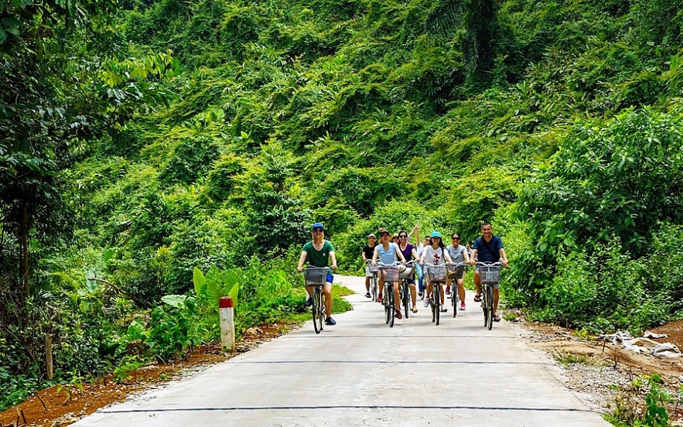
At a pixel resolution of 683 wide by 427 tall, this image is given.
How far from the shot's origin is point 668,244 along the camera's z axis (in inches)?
555

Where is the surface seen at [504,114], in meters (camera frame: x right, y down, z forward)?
(8.07, -4.92, 35.22)

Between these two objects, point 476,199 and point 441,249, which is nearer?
point 441,249

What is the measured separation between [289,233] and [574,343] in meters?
15.0

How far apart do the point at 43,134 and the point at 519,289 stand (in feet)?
36.0

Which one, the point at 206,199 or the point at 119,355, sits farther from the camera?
the point at 206,199

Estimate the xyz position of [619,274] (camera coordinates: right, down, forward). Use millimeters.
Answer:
(5254, 1146, 13438)

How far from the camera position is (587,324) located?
1300cm

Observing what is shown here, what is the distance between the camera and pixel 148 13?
224ft

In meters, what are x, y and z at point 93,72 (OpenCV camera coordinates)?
(-3.58, -2.04, 10.28)

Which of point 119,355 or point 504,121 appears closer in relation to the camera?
point 119,355

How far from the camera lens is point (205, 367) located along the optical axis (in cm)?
1009

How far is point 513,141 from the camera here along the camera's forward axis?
31.5m

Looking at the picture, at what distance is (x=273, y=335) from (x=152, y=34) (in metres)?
59.5

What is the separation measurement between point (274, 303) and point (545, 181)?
670 cm

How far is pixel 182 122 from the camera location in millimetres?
52375

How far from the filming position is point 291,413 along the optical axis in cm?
682

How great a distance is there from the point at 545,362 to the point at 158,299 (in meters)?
15.3

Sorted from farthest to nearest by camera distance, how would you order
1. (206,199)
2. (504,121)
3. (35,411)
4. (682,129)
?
(206,199) → (504,121) → (682,129) → (35,411)

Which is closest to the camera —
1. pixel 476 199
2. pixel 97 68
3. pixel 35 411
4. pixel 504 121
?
pixel 35 411

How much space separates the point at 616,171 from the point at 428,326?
5225 mm

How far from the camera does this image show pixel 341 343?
1169 centimetres

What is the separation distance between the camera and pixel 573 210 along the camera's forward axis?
1509 centimetres
